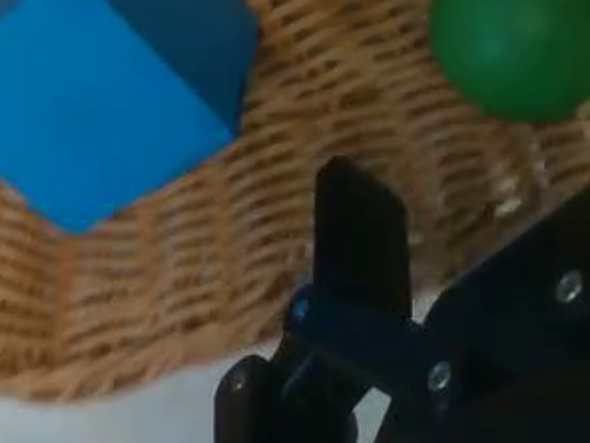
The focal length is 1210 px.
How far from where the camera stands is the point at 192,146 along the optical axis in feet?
0.845

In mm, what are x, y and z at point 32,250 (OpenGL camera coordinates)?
(-70, -8, -332)

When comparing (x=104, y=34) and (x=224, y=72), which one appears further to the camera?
(x=224, y=72)

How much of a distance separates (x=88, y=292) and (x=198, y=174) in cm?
4.3

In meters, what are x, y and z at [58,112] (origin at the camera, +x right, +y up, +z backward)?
(-0.049, 0.023, -0.255)

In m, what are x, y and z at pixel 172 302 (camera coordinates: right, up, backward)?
(-0.031, -0.021, -0.315)

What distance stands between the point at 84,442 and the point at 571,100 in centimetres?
23.6

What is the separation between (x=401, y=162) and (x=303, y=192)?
2.8cm

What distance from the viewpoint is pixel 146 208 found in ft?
1.087

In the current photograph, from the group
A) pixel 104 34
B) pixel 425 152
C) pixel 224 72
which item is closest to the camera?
pixel 104 34

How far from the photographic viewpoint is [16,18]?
0.241 m

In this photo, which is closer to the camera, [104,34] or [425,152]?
[104,34]

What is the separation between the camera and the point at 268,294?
0.984 feet

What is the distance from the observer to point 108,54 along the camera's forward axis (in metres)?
0.244

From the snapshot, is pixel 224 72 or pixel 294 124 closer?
pixel 224 72

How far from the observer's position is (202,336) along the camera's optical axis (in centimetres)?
30.6

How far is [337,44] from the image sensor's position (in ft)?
0.985

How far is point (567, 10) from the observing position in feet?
0.818

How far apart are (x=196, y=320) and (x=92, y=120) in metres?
0.074

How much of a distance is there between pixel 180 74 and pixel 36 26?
29 mm

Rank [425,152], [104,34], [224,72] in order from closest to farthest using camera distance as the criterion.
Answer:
[104,34] < [224,72] < [425,152]

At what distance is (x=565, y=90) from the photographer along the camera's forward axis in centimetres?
25.8
